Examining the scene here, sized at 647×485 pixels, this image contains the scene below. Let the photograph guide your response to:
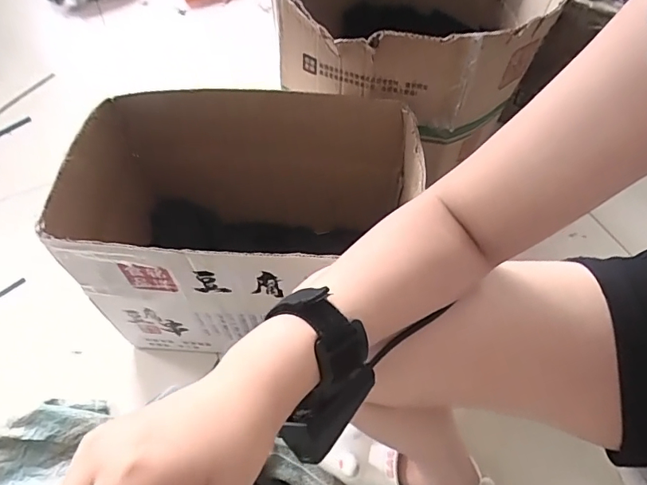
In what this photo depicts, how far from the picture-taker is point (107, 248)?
0.560 metres

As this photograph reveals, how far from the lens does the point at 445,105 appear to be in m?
0.666

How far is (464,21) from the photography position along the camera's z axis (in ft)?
2.929

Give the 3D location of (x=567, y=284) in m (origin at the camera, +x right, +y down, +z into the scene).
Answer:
(0.212, 0.036, 0.406)

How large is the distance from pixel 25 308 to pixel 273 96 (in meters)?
0.616

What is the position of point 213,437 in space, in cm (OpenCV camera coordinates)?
(-4.4, 7.8, 18.8)

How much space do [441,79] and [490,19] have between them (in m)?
0.373

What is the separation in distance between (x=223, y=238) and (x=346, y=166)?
26.8cm

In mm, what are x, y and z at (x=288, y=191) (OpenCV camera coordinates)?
(-60, -87, 806)

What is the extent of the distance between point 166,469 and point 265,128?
58.8 centimetres

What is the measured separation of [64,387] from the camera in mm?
790

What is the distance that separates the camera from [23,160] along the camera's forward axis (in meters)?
1.176

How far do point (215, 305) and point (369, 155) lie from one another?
330mm

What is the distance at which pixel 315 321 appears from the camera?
258 mm

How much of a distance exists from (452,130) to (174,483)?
2.101 feet

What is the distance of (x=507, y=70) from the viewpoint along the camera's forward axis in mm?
661

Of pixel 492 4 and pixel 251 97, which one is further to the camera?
pixel 492 4

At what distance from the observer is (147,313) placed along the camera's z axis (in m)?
0.693

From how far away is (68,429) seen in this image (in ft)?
2.360

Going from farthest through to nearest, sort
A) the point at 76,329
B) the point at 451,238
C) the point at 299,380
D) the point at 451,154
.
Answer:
the point at 76,329 > the point at 451,154 > the point at 451,238 > the point at 299,380

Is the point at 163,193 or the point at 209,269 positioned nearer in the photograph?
the point at 209,269

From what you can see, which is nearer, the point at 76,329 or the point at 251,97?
the point at 251,97

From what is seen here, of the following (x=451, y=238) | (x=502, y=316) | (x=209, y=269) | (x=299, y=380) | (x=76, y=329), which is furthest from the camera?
(x=76, y=329)
